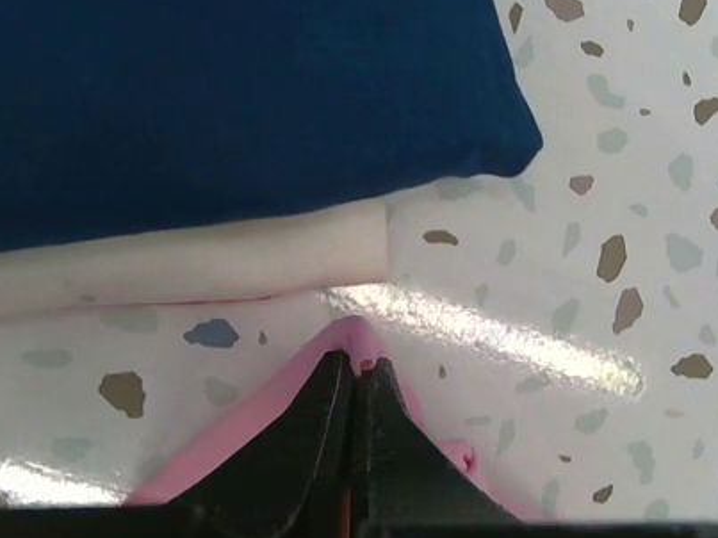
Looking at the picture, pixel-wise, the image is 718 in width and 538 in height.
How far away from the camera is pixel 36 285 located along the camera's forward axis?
214 mm

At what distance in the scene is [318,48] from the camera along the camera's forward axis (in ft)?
0.623

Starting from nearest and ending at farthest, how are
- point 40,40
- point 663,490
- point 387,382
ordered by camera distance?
1. point 387,382
2. point 40,40
3. point 663,490

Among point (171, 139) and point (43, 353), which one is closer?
point (171, 139)

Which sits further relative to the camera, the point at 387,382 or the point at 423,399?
the point at 423,399

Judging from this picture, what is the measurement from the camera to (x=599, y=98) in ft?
0.942

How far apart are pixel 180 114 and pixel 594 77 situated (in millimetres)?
185

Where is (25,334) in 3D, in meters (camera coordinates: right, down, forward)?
(-0.121, 0.024, 0.259)

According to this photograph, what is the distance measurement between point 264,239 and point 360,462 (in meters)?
0.147

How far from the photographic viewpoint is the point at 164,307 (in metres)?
0.265

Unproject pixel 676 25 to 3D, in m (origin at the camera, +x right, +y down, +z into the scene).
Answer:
(0.138, -0.106, 0.292)

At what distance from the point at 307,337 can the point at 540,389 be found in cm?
9.9

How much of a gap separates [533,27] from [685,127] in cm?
8.0

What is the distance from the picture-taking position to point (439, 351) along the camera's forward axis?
10.98 inches

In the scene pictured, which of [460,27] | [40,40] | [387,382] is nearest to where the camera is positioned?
[387,382]

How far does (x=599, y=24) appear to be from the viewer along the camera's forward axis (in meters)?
0.287

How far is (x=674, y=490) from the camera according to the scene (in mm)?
292

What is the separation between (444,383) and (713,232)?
0.136 m

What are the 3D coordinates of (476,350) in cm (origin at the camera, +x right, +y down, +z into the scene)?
(4.8, 3.3, 28.1)

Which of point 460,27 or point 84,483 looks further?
point 84,483

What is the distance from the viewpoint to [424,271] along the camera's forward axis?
0.278m

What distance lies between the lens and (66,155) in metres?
0.174

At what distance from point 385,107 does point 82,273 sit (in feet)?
0.343
